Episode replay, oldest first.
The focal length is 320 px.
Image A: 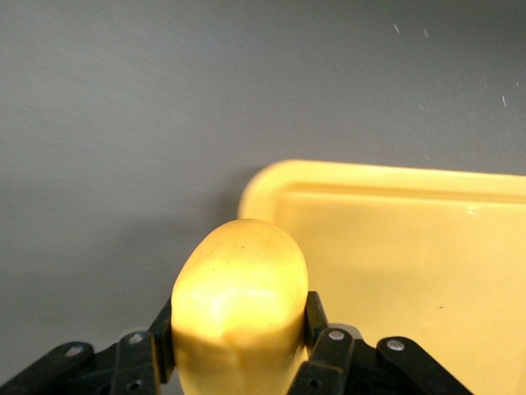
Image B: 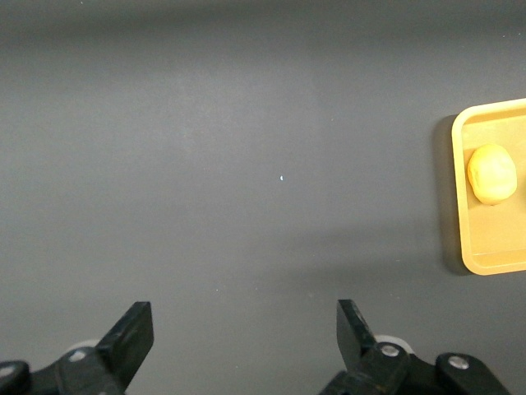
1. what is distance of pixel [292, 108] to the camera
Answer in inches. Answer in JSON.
{"value_in": 19.9}
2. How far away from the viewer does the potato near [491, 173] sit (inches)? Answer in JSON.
{"value_in": 18.3}
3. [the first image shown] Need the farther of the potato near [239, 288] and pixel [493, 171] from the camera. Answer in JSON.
{"value": "pixel [493, 171]"}
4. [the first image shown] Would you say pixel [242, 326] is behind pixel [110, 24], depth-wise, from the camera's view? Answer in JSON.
{"value": false}
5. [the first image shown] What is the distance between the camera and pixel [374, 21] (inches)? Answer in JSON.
{"value_in": 9.0}
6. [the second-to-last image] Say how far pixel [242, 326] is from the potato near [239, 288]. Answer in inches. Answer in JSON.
{"value_in": 0.6}
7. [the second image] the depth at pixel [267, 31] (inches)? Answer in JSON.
{"value_in": 19.4}
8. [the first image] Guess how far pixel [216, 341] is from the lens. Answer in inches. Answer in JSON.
{"value_in": 4.7}
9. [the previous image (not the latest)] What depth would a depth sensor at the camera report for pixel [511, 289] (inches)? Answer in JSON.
{"value_in": 10.7}
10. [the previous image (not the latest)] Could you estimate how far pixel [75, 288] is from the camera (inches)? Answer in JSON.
{"value_in": 9.0}
